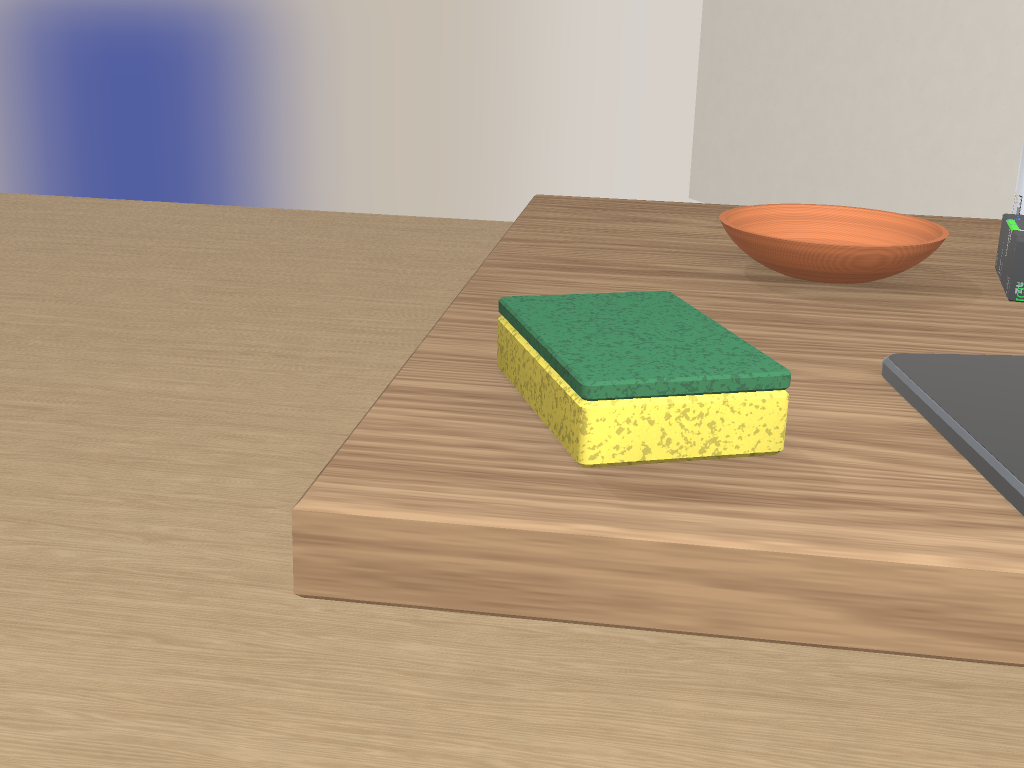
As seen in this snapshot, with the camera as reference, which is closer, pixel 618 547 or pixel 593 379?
pixel 618 547

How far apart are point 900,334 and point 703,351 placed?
0.550 ft

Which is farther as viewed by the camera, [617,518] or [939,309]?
[939,309]

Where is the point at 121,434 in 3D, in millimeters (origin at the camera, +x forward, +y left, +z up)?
(2723, 832, -108)

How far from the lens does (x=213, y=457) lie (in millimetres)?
2613

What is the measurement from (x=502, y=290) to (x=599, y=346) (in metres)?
0.188

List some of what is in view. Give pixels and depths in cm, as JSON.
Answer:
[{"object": "sponge", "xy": [641, 378], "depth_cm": 38.0}]

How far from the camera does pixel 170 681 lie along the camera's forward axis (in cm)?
180.0

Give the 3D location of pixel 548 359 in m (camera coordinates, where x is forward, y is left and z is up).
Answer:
(0.408, -0.012, 0.008)

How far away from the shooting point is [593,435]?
0.380m

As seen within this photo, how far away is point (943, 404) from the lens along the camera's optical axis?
0.427 meters

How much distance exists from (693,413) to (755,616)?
0.069 metres

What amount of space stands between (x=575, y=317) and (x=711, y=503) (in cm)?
10.6

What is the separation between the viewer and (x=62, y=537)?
2.234 meters

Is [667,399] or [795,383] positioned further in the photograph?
[795,383]

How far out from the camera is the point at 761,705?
1.787 meters

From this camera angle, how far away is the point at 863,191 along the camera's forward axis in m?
4.736

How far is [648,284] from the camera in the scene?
61.3cm
